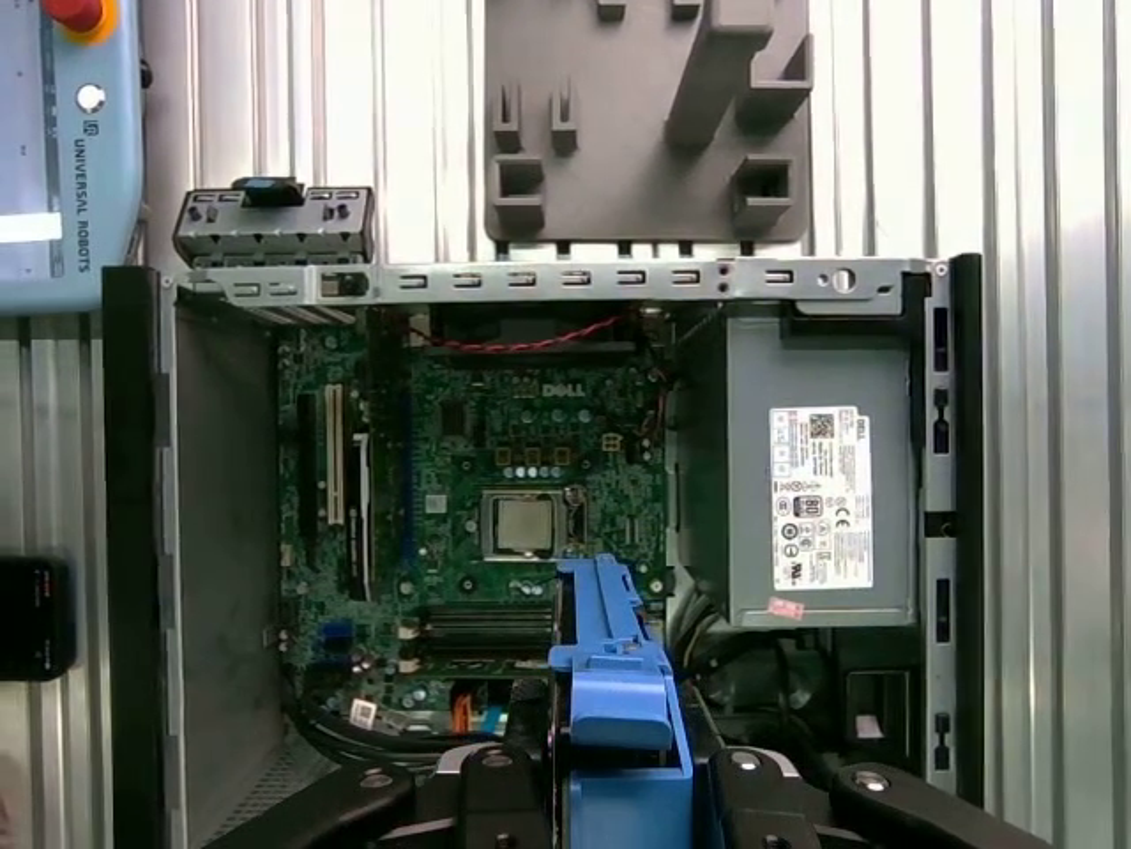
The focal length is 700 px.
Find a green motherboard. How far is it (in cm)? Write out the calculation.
Pixel: (442, 473)
Endpoints: (282, 518), (667, 512)
Apparent size = sqrt((667 - 282)^2 + (518 - 512)^2) = 385 px
Real size: about 24.2 cm
Distance = focal length * real size / apparent size = 700 * 24.2 / 385 = 44.0 cm
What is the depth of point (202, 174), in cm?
45.2
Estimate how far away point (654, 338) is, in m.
0.432
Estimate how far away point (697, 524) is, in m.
0.376
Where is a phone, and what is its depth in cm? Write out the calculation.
Pixel: (37, 588)
Endpoints: (37, 558), (37, 681)
Apparent size = 681 - 558 = 123 px
Real size: about 8.0 cm
Distance = focal length * real size / apparent size = 700 * 8.0 / 123 = 45.5 cm
